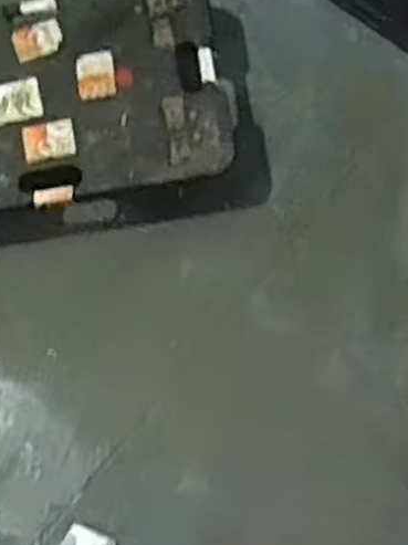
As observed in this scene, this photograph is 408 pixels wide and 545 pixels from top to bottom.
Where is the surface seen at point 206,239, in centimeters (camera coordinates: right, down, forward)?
(0.4, -5.3, 138.9)

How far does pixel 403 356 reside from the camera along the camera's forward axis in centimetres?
136.1

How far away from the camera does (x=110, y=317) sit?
1396mm

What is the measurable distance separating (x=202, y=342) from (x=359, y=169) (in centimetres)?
42.7

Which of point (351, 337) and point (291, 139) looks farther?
point (291, 139)

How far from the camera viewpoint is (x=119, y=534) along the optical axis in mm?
1286

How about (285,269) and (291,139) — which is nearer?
(285,269)

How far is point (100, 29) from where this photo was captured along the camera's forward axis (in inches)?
56.83

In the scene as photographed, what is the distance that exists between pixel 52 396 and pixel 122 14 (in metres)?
0.64

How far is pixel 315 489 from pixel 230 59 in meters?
0.77

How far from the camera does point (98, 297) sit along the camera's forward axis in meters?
1.42

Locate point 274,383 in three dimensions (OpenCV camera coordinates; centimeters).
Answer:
(10.5, 16.4, 129.1)

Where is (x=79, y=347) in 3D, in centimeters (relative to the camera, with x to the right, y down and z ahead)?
(-20.0, 12.0, 139.5)

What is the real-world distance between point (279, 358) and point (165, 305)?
20.3 centimetres

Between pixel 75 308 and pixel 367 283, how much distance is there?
475 mm

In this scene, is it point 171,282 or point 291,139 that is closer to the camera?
point 171,282

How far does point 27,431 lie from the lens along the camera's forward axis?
1362mm

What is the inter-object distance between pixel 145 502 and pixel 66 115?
2.024ft

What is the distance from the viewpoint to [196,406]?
1.31 m

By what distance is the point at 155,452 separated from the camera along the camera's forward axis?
1.31 m

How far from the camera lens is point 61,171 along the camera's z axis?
1.39m
